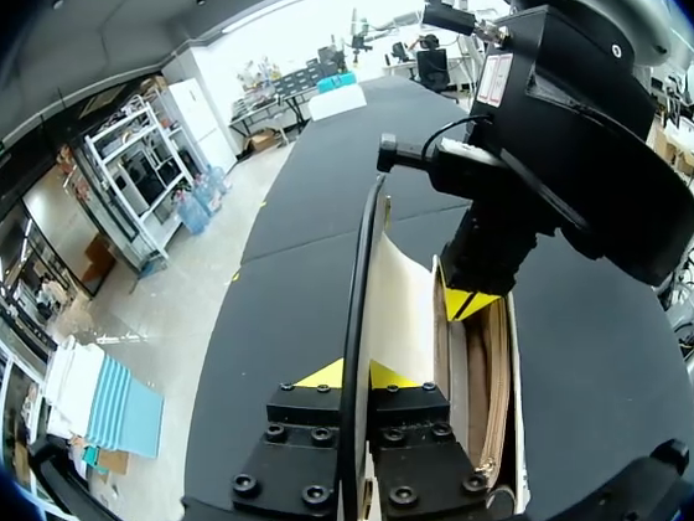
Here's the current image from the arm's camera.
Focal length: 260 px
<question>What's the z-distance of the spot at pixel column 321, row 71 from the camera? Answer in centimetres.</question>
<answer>around 406.0 centimetres</answer>
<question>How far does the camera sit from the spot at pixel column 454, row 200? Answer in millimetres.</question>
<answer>around 446 millimetres</answer>
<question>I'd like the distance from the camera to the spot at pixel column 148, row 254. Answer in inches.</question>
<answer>around 102.8 inches</answer>
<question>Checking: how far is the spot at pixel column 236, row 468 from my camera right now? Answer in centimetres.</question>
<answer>around 22.8 centimetres</answer>
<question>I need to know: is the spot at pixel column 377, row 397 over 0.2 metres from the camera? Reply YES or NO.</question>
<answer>NO</answer>
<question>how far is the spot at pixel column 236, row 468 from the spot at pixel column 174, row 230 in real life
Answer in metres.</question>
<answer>around 3.605 metres</answer>
